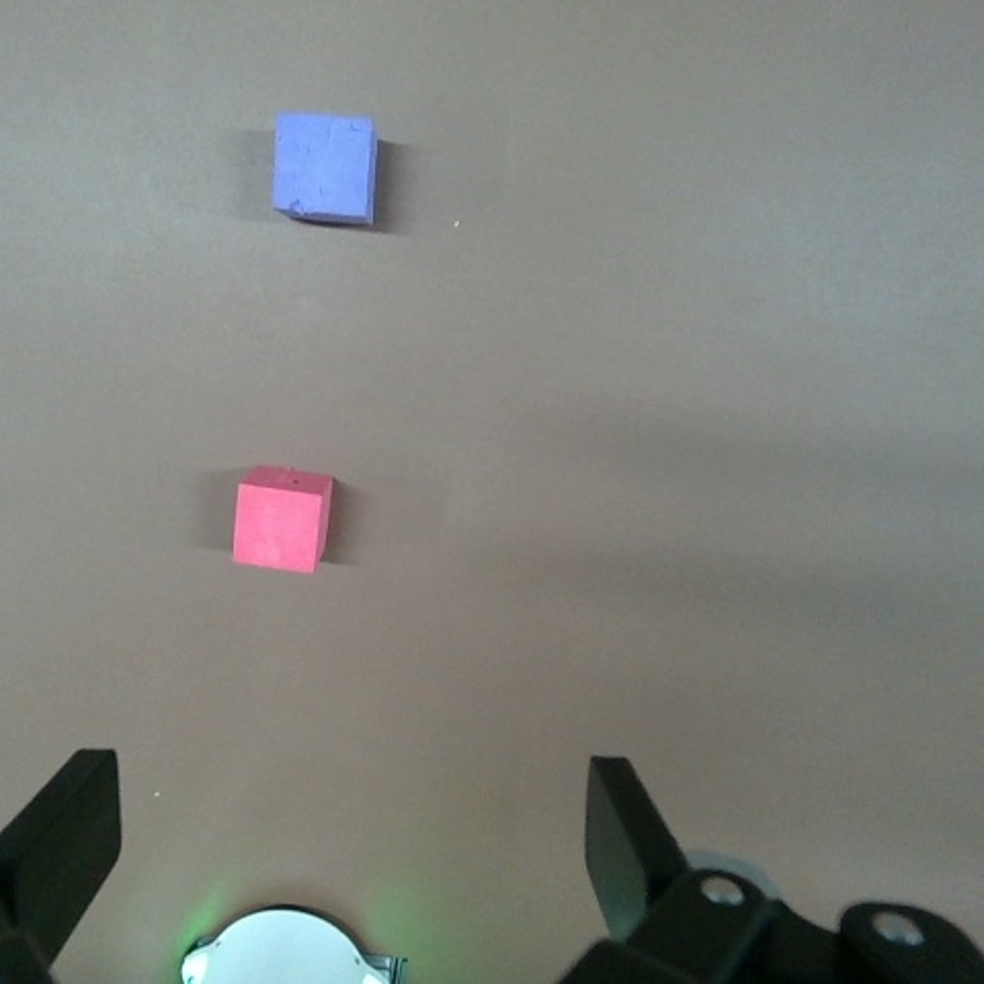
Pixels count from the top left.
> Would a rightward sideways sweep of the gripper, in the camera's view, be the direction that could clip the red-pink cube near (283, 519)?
no
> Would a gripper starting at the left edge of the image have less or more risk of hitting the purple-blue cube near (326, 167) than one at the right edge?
more
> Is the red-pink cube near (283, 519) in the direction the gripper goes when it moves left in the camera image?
yes
